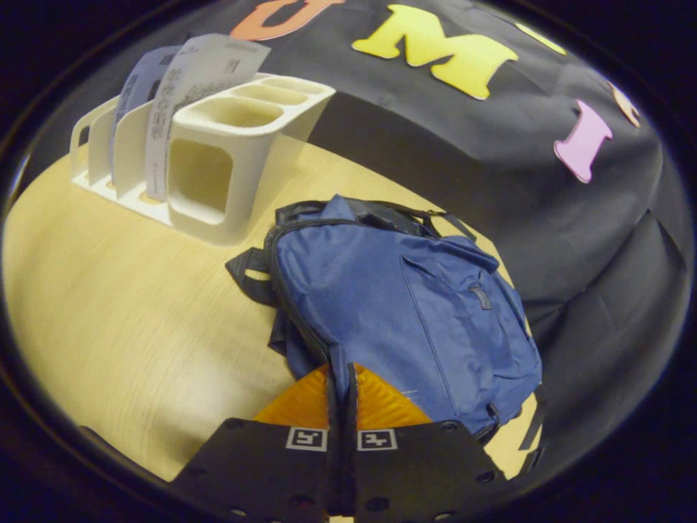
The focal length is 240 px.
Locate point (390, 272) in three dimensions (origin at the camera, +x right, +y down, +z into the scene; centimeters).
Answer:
(4.6, 1.3, 25.6)

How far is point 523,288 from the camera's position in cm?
69.9

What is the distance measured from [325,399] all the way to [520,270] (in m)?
0.843

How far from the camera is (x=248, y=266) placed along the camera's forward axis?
0.245 meters

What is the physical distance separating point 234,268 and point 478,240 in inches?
25.37

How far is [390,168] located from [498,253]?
472 mm

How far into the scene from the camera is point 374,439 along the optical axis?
0.194ft

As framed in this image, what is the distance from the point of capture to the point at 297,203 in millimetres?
298

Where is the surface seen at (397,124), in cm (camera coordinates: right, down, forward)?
(12.6, -39.7, 50.8)

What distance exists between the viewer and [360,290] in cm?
22.4

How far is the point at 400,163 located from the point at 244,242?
1.646ft

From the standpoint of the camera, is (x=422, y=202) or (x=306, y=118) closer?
(x=306, y=118)

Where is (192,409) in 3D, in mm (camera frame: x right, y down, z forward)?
(-131, 136, 129)

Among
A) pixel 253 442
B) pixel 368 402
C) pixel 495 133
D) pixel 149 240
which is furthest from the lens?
pixel 495 133

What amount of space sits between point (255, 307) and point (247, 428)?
0.572 ft

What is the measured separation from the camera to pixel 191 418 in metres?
0.122

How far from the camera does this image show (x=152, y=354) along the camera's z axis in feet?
0.474

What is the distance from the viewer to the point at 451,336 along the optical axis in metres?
0.233

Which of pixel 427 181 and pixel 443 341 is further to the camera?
pixel 427 181

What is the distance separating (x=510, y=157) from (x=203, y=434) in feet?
2.643

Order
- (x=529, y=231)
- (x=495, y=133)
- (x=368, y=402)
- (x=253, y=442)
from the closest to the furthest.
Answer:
(x=253, y=442), (x=368, y=402), (x=495, y=133), (x=529, y=231)

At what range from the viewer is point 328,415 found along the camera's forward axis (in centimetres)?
8.2

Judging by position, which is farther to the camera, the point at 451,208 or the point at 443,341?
the point at 451,208
